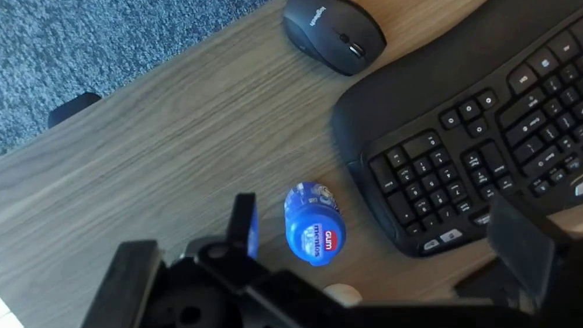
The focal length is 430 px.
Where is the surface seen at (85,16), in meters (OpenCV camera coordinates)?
(-0.542, -0.387, 1.134)

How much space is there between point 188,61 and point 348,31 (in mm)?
167

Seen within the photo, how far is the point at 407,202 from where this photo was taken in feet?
1.466

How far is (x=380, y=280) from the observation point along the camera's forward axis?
515mm

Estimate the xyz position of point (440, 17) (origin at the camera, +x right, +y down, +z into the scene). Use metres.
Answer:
(0.155, -0.152, 0.443)

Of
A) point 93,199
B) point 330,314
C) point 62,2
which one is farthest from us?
point 62,2

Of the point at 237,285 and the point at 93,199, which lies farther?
the point at 93,199

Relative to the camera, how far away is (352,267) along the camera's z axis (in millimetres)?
511

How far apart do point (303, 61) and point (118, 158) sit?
228 millimetres

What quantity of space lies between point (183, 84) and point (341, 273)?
283 mm

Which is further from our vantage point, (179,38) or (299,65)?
(179,38)

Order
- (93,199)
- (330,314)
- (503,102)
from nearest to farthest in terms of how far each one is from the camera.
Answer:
(330,314) < (503,102) < (93,199)

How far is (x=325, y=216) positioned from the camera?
39.1cm

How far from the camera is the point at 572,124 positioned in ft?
1.388

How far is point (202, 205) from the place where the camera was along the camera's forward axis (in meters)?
0.488

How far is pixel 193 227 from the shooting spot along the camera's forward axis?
19.47 inches

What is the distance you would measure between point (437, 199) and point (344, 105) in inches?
5.40

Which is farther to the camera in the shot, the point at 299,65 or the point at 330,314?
the point at 299,65

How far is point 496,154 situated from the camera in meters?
0.432

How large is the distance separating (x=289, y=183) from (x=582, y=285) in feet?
1.304

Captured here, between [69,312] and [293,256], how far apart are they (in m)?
0.276

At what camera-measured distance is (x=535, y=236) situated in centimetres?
12.9

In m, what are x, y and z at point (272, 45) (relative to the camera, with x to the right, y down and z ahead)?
(-0.020, -0.123, 0.445)
